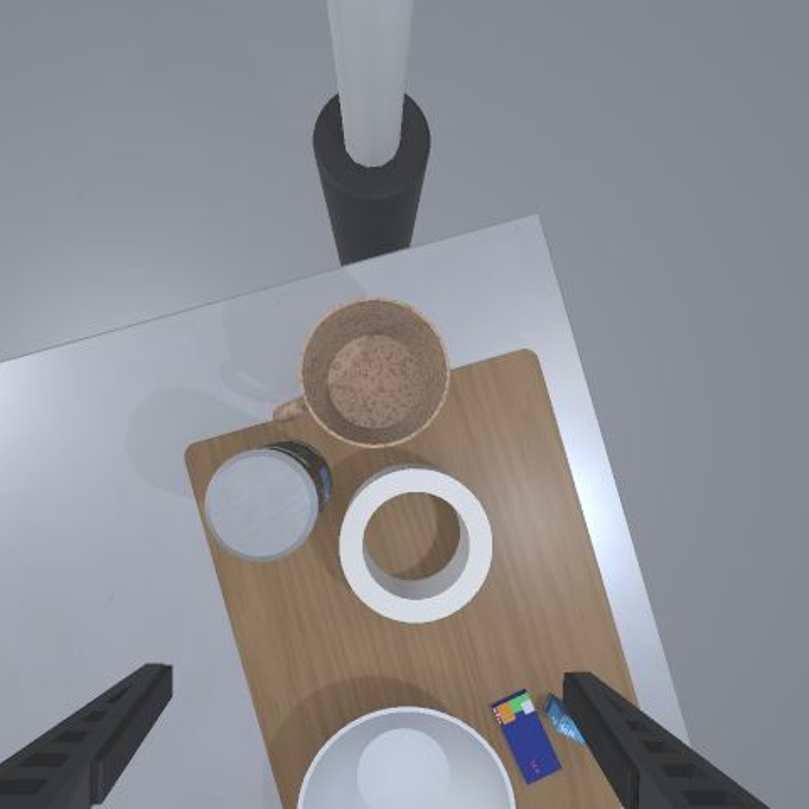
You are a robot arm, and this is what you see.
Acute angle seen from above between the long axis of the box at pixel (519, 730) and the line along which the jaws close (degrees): 64
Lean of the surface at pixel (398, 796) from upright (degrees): 90
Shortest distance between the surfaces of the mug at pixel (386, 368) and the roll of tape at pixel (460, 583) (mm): 25
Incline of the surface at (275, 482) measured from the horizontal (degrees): 0
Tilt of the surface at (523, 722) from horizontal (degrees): 0
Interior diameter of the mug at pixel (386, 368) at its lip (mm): 87
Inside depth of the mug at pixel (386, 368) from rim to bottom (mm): 104
